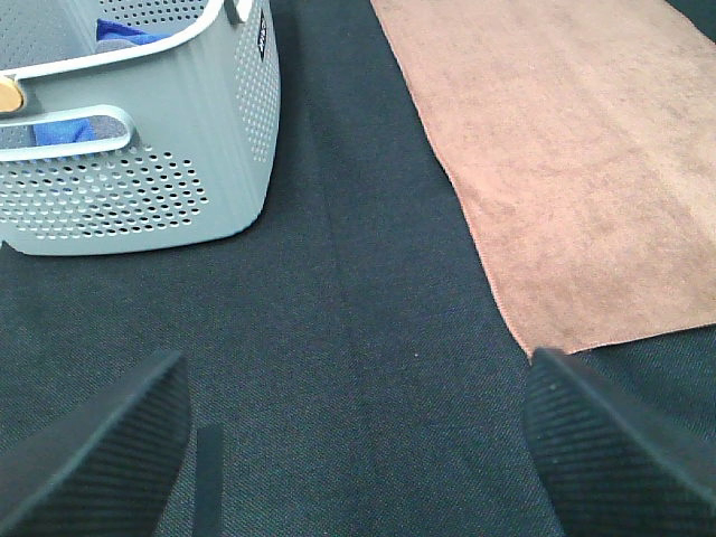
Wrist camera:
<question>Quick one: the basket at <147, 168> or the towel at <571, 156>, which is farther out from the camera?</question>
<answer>the towel</answer>
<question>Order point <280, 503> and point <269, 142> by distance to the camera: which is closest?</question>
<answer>point <280, 503></answer>
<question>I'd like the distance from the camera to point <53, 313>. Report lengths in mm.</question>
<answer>roughly 455 millimeters</answer>
